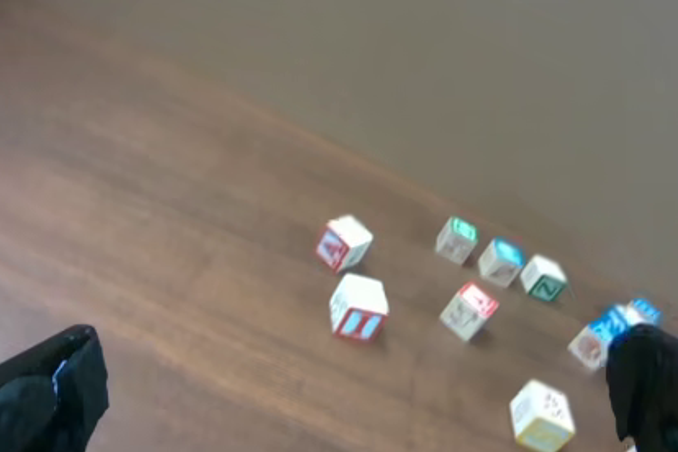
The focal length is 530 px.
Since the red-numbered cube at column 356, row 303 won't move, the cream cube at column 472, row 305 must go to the left in the image to meet it.
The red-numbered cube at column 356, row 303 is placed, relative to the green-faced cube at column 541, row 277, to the left in this shot.
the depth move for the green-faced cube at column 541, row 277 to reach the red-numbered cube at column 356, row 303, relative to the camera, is closer
